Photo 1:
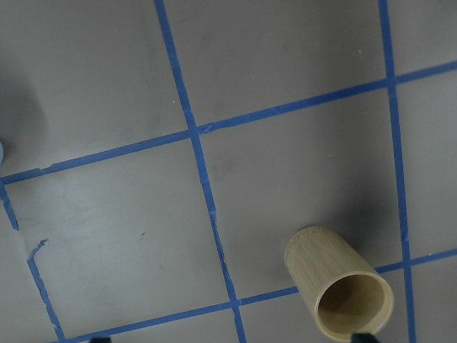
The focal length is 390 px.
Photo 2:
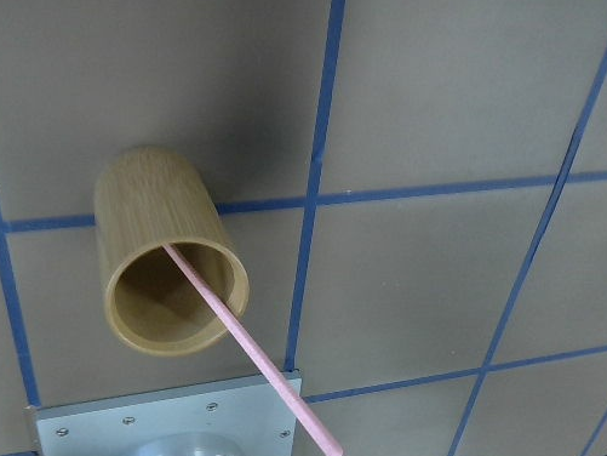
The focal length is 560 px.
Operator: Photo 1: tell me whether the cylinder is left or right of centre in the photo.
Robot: right
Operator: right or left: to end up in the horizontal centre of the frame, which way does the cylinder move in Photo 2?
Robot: right
